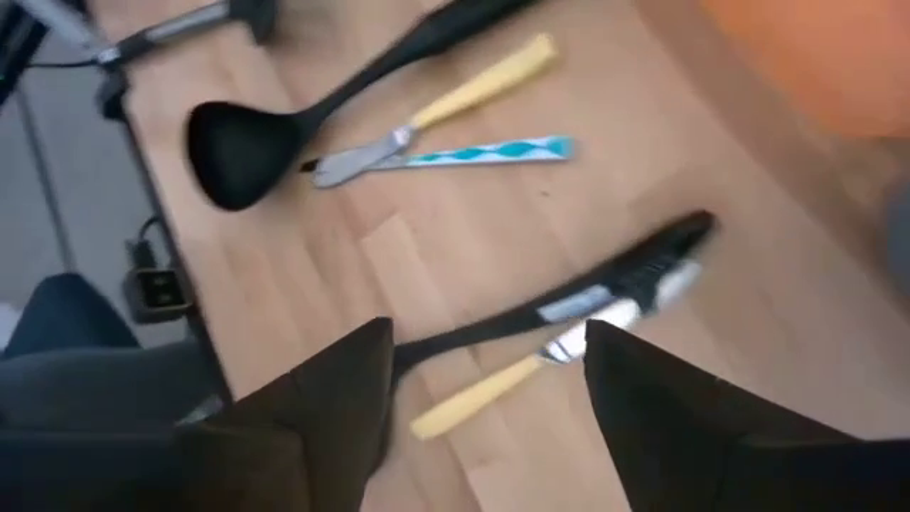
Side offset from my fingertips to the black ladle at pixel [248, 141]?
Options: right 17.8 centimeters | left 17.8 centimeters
left 17.8 centimeters
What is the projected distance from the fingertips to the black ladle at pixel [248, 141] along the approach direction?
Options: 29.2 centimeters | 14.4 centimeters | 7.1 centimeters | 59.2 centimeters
29.2 centimeters
